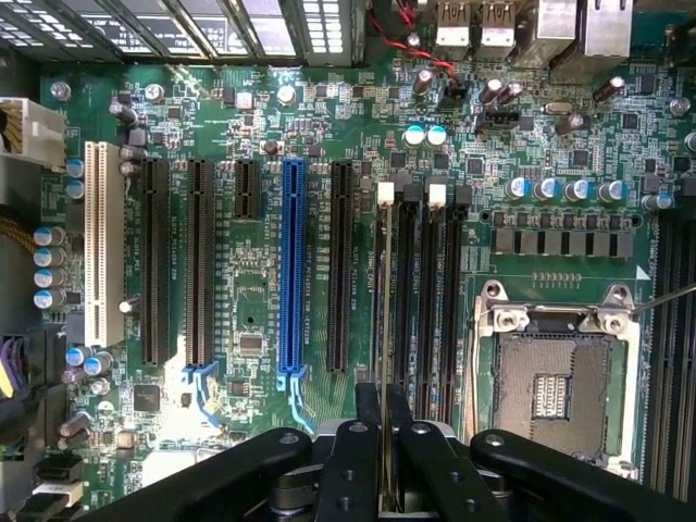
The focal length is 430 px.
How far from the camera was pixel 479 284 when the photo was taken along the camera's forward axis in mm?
188

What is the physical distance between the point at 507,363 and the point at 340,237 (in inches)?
3.62

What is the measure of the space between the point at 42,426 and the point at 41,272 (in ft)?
0.22

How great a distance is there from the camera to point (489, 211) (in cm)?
18.7

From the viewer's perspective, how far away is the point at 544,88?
184 mm

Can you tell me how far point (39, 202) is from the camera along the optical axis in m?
0.19

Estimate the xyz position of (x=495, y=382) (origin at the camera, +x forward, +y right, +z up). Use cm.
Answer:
(18.9, 6.6, -5.2)

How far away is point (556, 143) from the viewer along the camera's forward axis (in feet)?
0.61

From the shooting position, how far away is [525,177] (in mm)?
186

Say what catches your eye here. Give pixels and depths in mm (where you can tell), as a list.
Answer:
- bare processor socket [549, 382]: 188 mm
- white latch [384, 193]: 170 mm
- ram [384, 325]

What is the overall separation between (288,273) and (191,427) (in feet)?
0.28

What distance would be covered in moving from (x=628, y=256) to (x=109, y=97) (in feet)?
0.78

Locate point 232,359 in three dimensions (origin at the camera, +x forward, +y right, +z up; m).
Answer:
(0.193, -0.052, -0.042)

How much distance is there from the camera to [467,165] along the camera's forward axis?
0.19 meters

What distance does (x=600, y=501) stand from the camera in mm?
79
